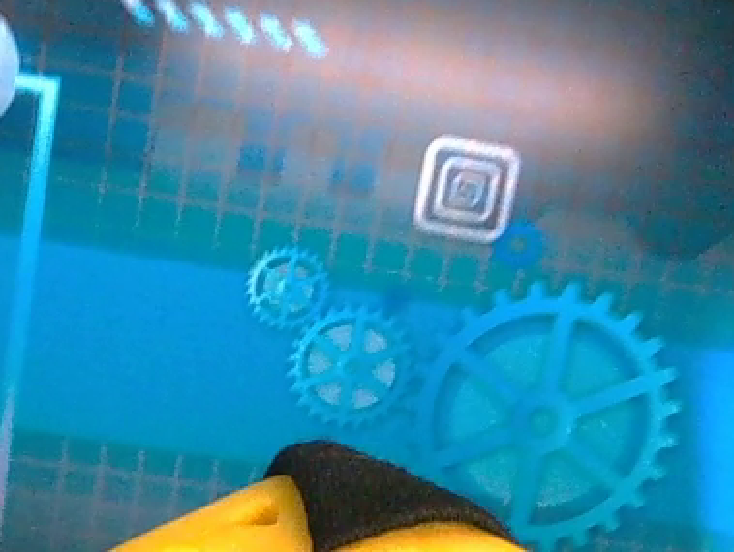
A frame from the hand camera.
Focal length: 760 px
Q1. Give me the depth of the surface at (603,215).
A1. 75.6 centimeters

Q2. Tell me which of the surface at (59,28) and the surface at (686,374) sits nearer to the lens.
A2. the surface at (59,28)

Q3. Compute the depth of the surface at (256,521) in camera coordinates.
A3. 8.0 centimeters

Q4. The surface at (634,153) — depth?
A4. 74.7 centimeters

Q5. How far does the surface at (705,43) lie from the point of view of this shot?
A5. 73.3 centimeters

